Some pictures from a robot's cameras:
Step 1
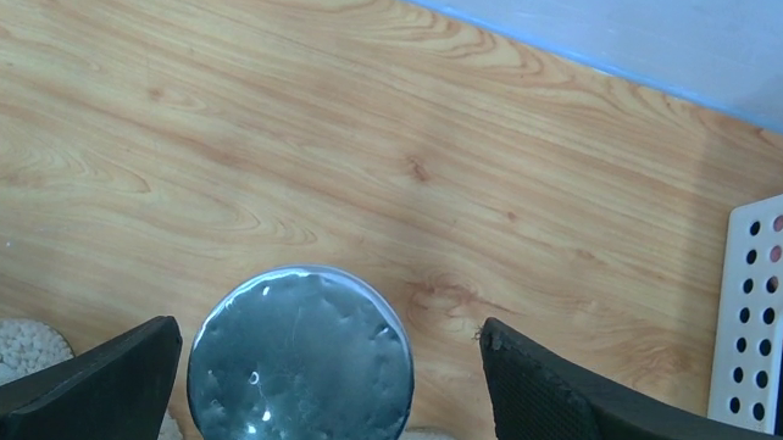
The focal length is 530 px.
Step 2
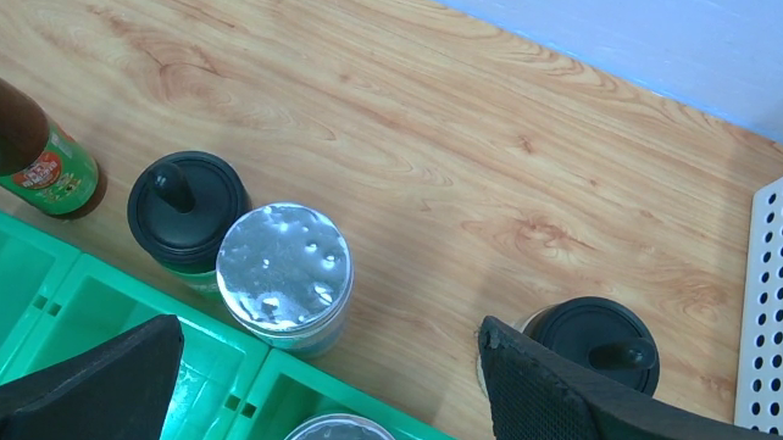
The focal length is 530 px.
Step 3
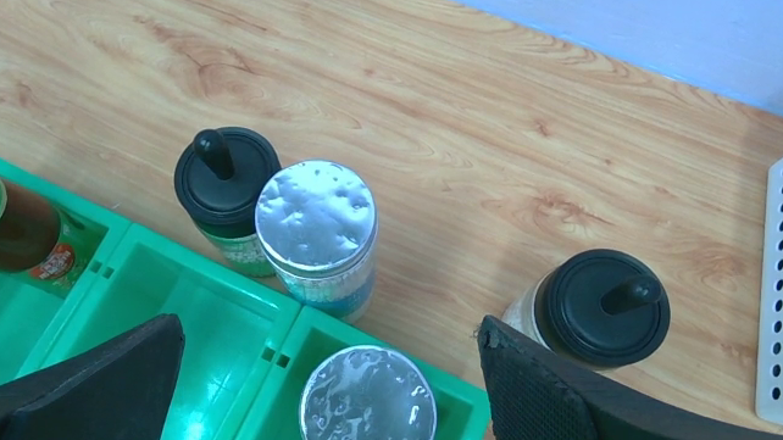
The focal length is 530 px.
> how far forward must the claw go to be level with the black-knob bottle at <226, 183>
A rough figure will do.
6 in
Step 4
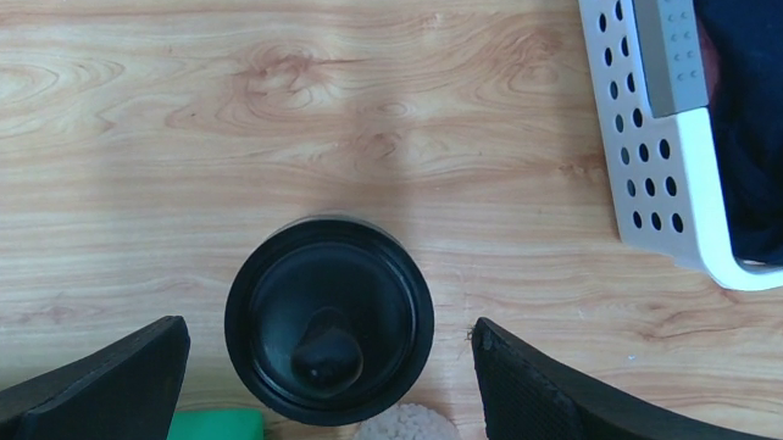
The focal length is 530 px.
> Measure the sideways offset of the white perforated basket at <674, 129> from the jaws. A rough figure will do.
Right 5 in
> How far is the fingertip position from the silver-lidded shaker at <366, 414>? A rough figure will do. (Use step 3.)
3 in
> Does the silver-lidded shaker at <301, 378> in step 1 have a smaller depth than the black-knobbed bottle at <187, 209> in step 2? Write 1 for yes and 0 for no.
1
